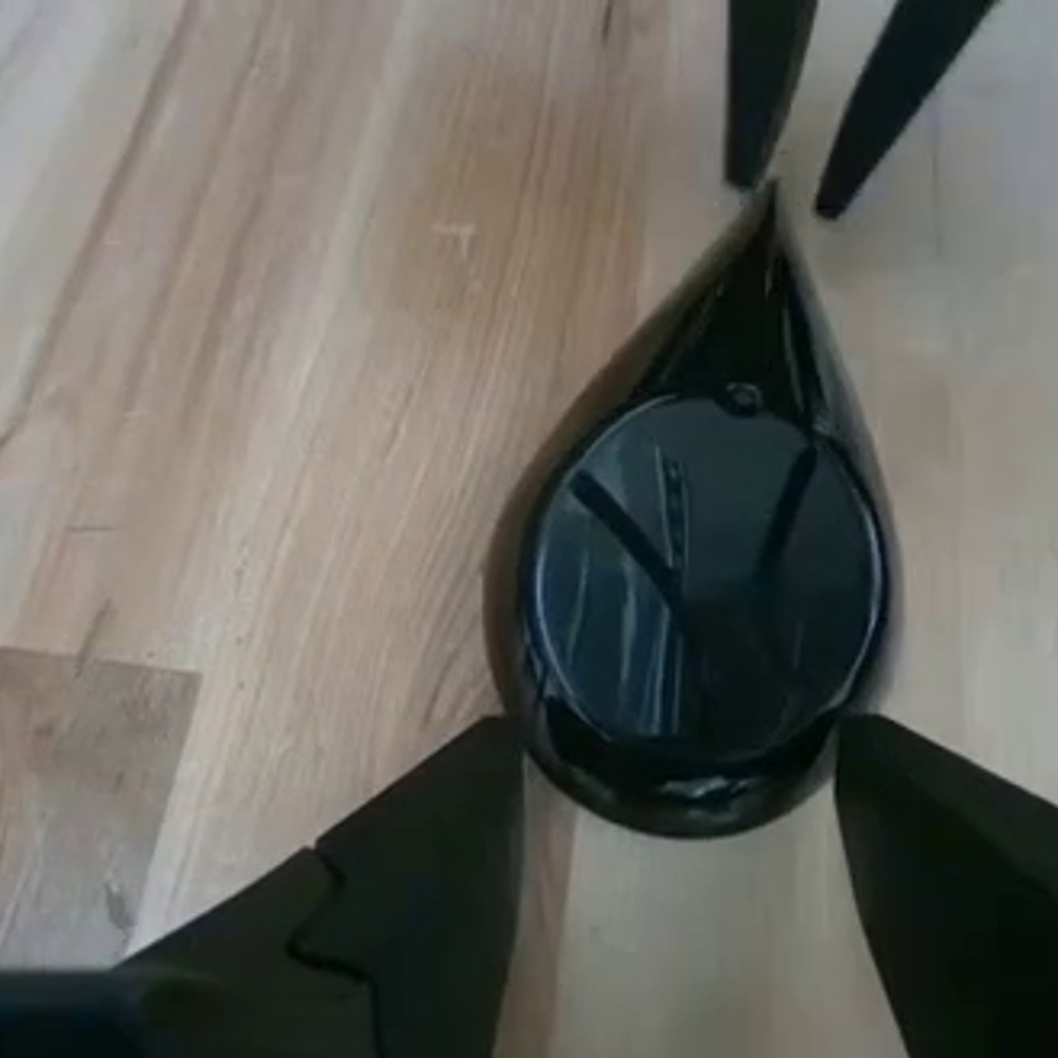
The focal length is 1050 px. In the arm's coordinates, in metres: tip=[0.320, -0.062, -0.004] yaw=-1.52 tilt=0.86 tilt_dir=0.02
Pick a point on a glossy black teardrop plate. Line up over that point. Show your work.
Glossy black teardrop plate: pixel (699, 596)
Where the gripper would land: (688, 770)
Offset right in the image ≈ 0.001 m
Offset up in the image ≈ 0.018 m
Image right, in the arm's axes = (cos(yaw), sin(yaw)) = (cos(-1.52), sin(-1.52)) = (0.051, -0.999)
Image up, in the arm's axes = (-sin(yaw), cos(yaw)) = (0.999, 0.051)
Move = offset right × image right + offset up × image up = 0.001 × (0.051, -0.999) + 0.018 × (0.999, 0.051) = (0.018, 0.000) m
Goal = tip + move = (0.320, -0.062) + (0.018, 0.000) = (0.338, -0.062) m
Length of the move = √(0.018² + 0.000²) = 0.018 m
Lined up already (within 0.02 m)? 0.018 < 0.02, so yes
